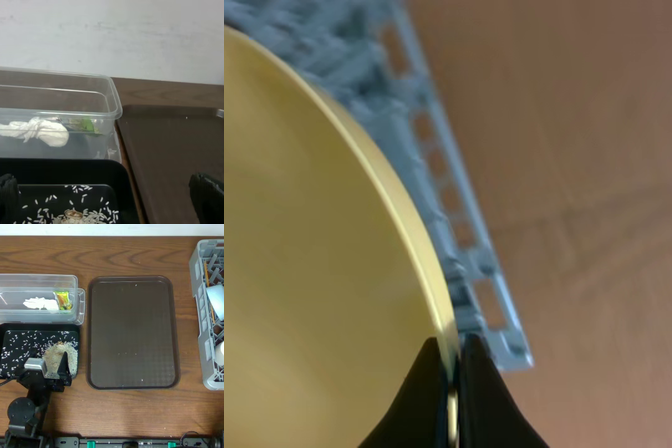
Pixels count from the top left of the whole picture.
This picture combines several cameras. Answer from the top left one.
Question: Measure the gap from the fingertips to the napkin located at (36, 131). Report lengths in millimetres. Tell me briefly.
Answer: The napkin located at (36, 131) lies roughly 185 mm from the fingertips.

